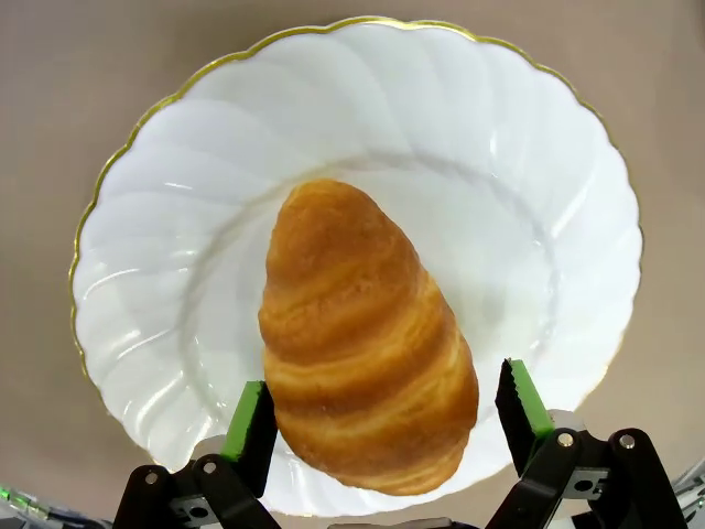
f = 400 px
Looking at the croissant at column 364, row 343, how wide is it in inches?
2.4 inches.

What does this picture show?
A golden-brown, ridged piece of bread sits on a white plate with a gold rim, between the black and green jaws of a gripper.

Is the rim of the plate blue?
No, the rim of the plate is gold.

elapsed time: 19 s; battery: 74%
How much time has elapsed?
19 seconds have elapsed.

